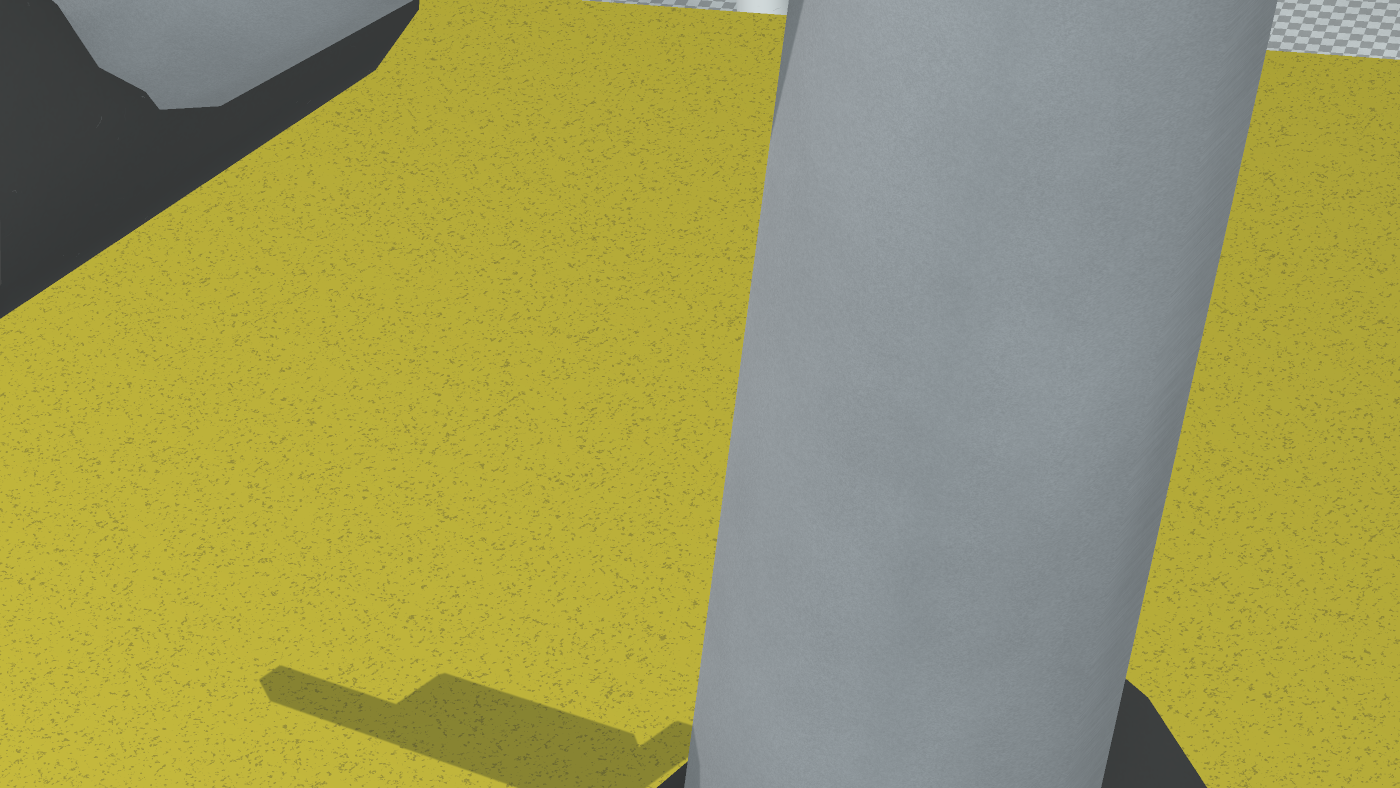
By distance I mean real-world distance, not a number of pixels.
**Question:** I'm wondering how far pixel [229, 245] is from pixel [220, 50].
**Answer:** Close to 63 cm.

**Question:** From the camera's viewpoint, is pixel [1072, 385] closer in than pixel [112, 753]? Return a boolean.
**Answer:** true

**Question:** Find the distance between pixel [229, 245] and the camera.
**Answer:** It's 140 cm away.

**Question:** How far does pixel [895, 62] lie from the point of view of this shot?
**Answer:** I'd say 69 cm.

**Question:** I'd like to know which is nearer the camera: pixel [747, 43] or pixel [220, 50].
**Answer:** Pixel [220, 50].

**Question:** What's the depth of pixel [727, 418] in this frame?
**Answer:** It's 130 cm away.

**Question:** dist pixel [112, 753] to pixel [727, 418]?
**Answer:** Looks like 21 cm.

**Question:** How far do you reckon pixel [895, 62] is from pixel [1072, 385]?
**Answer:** It comes to 7 cm.

